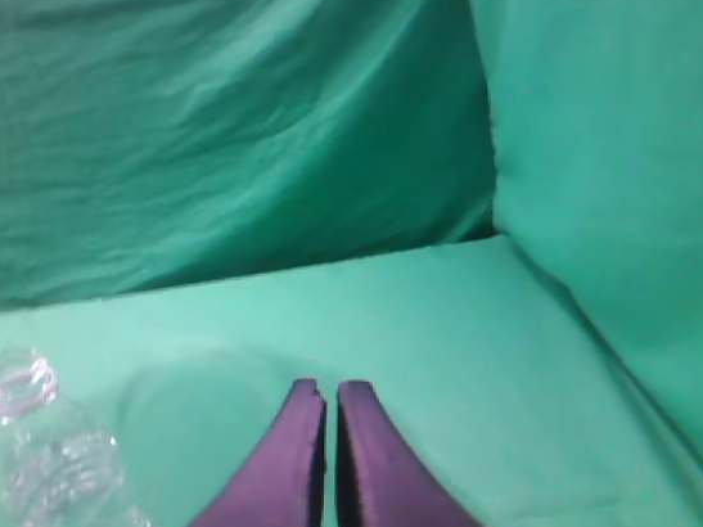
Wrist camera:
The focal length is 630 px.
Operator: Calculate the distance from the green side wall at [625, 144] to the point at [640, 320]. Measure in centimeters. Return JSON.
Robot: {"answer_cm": 12.1}
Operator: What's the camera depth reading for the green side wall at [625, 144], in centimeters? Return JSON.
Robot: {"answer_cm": 37.8}
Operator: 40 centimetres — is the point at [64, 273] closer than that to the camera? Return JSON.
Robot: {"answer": false}
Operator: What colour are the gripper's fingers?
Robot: Dark purple
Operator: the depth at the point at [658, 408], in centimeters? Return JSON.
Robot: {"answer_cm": 43.4}
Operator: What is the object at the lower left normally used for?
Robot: Holding drinks such as water
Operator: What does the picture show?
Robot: A gripper's two fingers point into a green-covered space, with a clear plastic bottle partly in view at the lower left.
